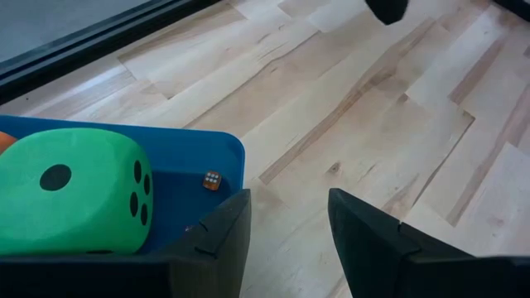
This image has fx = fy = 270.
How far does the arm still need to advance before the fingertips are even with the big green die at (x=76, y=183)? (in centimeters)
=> Around 5.0 cm forward.
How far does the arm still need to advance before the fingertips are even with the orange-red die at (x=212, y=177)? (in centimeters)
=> Around 12.8 cm forward.
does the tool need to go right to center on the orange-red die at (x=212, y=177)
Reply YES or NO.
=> NO
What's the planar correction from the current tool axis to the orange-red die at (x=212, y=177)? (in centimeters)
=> You'd move 6.1 cm left and 5.2 cm down.
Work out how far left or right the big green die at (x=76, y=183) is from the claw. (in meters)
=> 0.128 m left or so.
